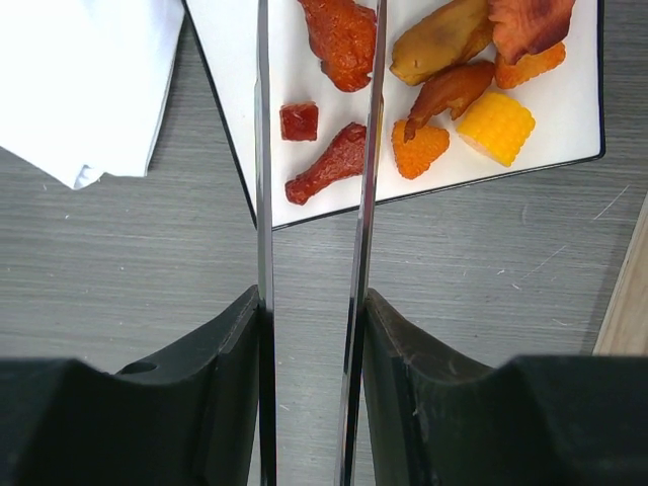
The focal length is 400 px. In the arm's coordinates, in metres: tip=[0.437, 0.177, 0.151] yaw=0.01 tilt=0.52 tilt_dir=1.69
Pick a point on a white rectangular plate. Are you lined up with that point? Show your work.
White rectangular plate: at (567, 111)
Spot straight below the gripper: (327, 212)
Offset right in the image ≈ 0.136 m
Offset up in the image ≈ 0.062 m
Image right, in the arm's axes = (cos(yaw), sin(yaw)) = (cos(0.01), sin(0.01)) = (1.000, 0.010)
Image up, in the arm's axes = (-sin(yaw), cos(yaw)) = (-0.010, 1.000)
Move = offset right · image right + offset up · image up = 0.136 · (1.000, 0.010) + 0.062 · (-0.010, 1.000) = (0.135, 0.063) m
Target = tip + move = (0.437, 0.177) + (0.135, 0.063) = (0.572, 0.240) m
Length of the move = √(0.135² + 0.063²) = 0.149 m
Lined up (within 0.02 m)? 0.149 ≥ 0.02, so no
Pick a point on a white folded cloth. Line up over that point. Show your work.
White folded cloth: at (81, 81)
Spot straight below the gripper: (327, 212)
Offset right in the image ≈ -0.149 m
Offset up in the image ≈ 0.080 m
Image right, in the arm's axes = (cos(yaw), sin(yaw)) = (cos(0.01), sin(0.01)) = (1.000, 0.010)
Image up, in the arm's axes = (-sin(yaw), cos(yaw)) = (-0.010, 1.000)
Move = offset right · image right + offset up · image up = -0.149 · (1.000, 0.010) + 0.080 · (-0.010, 1.000) = (-0.150, 0.079) m
Target = tip + move = (0.437, 0.177) + (-0.150, 0.079) = (0.287, 0.256) m
Length of the move = √((-0.150)² + 0.079²) = 0.170 m
Lined up to begin with (within 0.02 m)? 0.170 ≥ 0.02, so no
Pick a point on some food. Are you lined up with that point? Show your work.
Food: at (442, 91)
Spot straight below the gripper: (327, 212)
Offset right in the image ≈ 0.063 m
Offset up in the image ≈ 0.072 m
Image right, in the arm's axes = (cos(yaw), sin(yaw)) = (cos(0.01), sin(0.01)) = (1.000, 0.010)
Image up, in the arm's axes = (-sin(yaw), cos(yaw)) = (-0.010, 1.000)
Move = offset right · image right + offset up · image up = 0.063 · (1.000, 0.010) + 0.072 · (-0.010, 1.000) = (0.062, 0.073) m
Target = tip + move = (0.437, 0.177) + (0.062, 0.073) = (0.499, 0.250) m
Length of the move = √(0.062² + 0.073²) = 0.096 m
Lined up (within 0.02 m)? 0.096 ≥ 0.02, so no
